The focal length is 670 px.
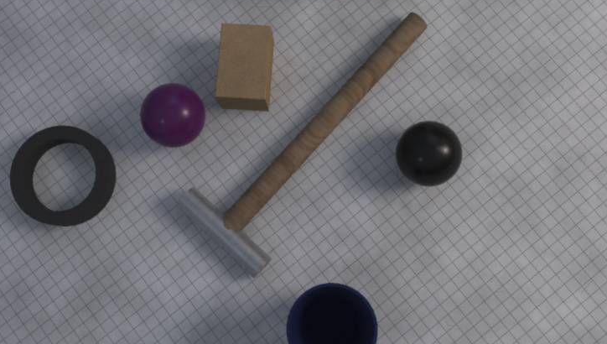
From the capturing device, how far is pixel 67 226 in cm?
70.7

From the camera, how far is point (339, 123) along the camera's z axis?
706 millimetres

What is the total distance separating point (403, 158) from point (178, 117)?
22.5cm

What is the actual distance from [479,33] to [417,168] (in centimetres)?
18.6

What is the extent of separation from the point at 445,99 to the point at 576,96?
13.9 cm

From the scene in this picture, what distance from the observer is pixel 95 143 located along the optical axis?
0.698 m

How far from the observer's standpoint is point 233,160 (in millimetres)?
717

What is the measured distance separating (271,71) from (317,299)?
0.806 feet

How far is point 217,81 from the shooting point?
0.678 metres

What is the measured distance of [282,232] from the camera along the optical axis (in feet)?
2.310

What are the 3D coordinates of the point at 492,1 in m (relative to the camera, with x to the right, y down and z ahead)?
(0.208, -0.188, 0.738)

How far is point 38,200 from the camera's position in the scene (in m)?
0.709

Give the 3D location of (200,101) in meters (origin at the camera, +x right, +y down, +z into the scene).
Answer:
(-0.105, -0.072, 0.685)

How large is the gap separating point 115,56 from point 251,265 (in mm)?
278

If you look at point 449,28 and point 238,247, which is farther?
point 449,28

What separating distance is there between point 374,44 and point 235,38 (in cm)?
15.5

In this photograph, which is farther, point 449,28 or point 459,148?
point 449,28

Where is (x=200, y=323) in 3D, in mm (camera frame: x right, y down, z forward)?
(-106, 156, 692)

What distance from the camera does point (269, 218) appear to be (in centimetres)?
70.7

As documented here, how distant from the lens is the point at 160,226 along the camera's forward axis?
27.87 inches
